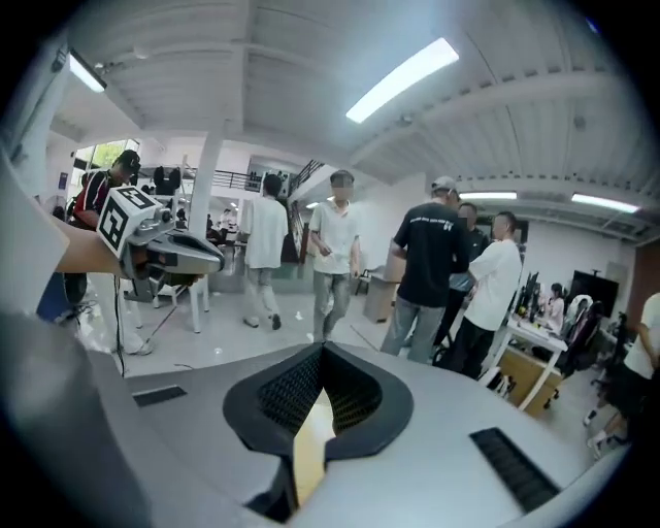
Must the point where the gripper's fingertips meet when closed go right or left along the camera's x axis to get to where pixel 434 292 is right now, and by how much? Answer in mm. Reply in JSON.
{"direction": "right", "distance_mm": 718}

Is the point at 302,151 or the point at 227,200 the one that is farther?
the point at 227,200

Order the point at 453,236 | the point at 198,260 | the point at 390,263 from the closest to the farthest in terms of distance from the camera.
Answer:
1. the point at 198,260
2. the point at 453,236
3. the point at 390,263

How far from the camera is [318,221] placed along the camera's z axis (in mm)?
1326

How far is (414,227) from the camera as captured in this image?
97.9 cm

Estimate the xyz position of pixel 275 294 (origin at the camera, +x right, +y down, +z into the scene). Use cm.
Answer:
(-99.5, 54.2, 283.2)

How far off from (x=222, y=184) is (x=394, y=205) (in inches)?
281.98

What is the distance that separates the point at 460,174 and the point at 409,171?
1.03 m

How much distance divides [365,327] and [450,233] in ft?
5.75

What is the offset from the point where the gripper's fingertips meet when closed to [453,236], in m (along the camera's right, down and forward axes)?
(0.797, -0.238, 0.718)

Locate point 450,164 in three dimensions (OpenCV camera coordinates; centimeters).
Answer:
(219.6, -183.3, 209.2)

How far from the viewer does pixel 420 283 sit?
38.16 inches

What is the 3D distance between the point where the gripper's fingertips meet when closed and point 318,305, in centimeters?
144.3

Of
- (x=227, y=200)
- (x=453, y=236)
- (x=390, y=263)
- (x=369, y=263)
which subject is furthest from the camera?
(x=227, y=200)

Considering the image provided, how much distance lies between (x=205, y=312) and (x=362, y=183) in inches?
171.77

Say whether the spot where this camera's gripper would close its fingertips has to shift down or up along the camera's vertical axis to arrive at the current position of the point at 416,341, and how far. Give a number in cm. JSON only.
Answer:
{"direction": "down", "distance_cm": 53.2}

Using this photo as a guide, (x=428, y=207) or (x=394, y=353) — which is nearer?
(x=428, y=207)

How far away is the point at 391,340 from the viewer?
112.9 cm

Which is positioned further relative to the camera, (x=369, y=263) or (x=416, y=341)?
(x=369, y=263)

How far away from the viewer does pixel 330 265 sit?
1355mm

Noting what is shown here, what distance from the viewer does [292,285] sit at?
116.81 inches

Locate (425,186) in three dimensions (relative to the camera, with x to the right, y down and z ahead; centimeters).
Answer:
(189.1, -155.8, 256.1)

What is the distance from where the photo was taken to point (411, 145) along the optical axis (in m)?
1.97

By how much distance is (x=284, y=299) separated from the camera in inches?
105.66

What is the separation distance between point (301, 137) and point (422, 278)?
2915 mm

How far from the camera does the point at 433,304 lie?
3.042 ft

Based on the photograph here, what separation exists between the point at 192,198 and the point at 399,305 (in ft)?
9.87
